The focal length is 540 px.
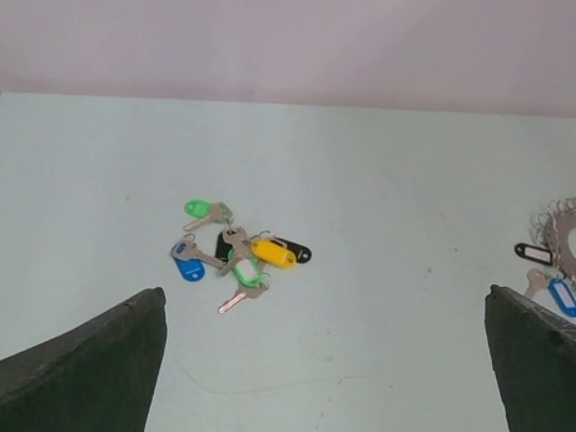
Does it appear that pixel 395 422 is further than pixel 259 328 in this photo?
No

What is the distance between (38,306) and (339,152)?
0.375 metres

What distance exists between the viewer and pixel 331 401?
1.527ft

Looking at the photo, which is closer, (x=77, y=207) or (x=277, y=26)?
(x=77, y=207)

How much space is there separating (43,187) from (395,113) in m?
0.447

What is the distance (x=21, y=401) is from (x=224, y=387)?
0.402 metres

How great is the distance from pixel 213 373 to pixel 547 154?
537 millimetres

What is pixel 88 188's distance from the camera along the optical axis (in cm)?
59.8

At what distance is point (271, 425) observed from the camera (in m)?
0.447

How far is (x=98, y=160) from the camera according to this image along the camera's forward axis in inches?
24.60

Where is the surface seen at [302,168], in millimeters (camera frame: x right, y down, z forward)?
(19, -57, 651)

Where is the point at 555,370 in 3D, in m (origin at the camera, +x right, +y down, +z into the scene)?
(0.052, 0.030, 0.099)

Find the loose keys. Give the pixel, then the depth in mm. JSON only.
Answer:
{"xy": [236, 262], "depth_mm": 546}

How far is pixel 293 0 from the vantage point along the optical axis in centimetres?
62.8

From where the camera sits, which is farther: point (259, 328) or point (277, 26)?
point (277, 26)

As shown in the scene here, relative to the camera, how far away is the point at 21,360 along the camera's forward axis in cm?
9.9

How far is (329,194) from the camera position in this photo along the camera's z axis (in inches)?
24.69

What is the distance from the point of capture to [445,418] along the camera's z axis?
46.3 cm
